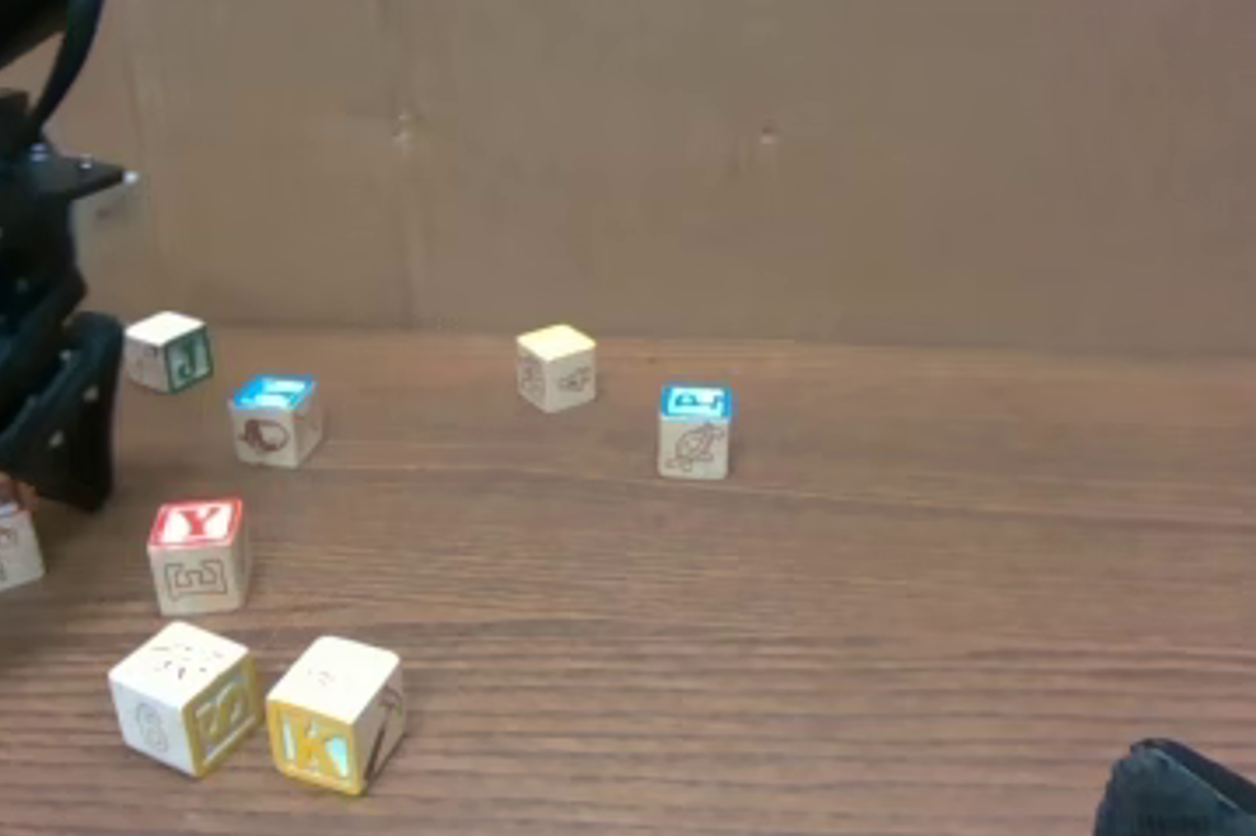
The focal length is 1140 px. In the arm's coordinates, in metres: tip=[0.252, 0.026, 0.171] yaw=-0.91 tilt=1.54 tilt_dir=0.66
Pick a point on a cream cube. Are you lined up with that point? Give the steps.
Cream cube: pixel (187, 680)
Spot straight below the gripper: below the picture
Gap right in the picture ≈ -0.114 m
Gap up in the picture ≈ 0.190 m
Picture right, in the arm's axes = (cos(yaw), sin(yaw)) = (cos(-0.91), sin(-0.91)) = (0.614, -0.790)
Picture up, in the arm's axes = (-sin(yaw), cos(yaw)) = (0.790, 0.614)
Move = gap right * picture right + gap up * picture up = -0.114 * (0.614, -0.790) + 0.190 * (0.790, 0.614) = (0.080, 0.207) m
Goal = tip + move = (0.252, 0.026) + (0.080, 0.207) = (0.332, 0.233) m
Distance to move = sqrt(0.080^2 + 0.207^2) = 0.222 m
Lined up (within 0.02 m)? 0.222 >= 0.02, so no
